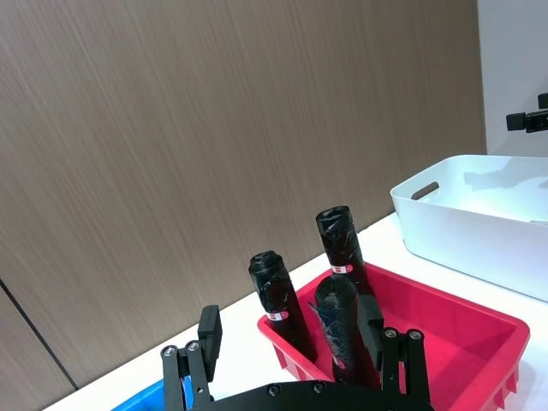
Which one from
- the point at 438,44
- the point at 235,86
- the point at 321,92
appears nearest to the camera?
the point at 235,86

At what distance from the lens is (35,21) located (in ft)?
1.369

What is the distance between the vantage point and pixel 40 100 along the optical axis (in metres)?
0.433

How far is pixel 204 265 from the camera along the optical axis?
0.558 metres

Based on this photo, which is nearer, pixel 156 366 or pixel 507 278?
pixel 507 278

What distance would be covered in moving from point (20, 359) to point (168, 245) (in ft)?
0.796

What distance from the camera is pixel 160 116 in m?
0.499

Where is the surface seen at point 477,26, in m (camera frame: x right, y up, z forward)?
(0.454, 0.391, 0.751)

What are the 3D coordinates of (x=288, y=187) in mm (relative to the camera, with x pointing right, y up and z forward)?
(25, 24, 609)

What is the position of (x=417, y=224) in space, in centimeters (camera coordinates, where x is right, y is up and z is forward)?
(22.4, -3.7, 53.1)

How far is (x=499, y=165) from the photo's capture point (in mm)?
574

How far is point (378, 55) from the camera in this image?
2.120ft

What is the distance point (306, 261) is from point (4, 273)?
469 mm

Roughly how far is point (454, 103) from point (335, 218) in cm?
53.5

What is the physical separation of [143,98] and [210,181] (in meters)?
0.155

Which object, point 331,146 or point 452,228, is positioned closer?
point 452,228

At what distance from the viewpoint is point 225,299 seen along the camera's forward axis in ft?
1.921

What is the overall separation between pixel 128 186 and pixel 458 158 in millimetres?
574

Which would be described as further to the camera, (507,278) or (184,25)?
(184,25)

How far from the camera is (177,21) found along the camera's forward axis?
1.602 ft

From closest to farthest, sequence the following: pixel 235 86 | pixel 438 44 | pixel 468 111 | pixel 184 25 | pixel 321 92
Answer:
pixel 184 25 → pixel 235 86 → pixel 321 92 → pixel 438 44 → pixel 468 111

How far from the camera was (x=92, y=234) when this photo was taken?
47.8 centimetres

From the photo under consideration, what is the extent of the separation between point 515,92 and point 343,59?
0.425 m
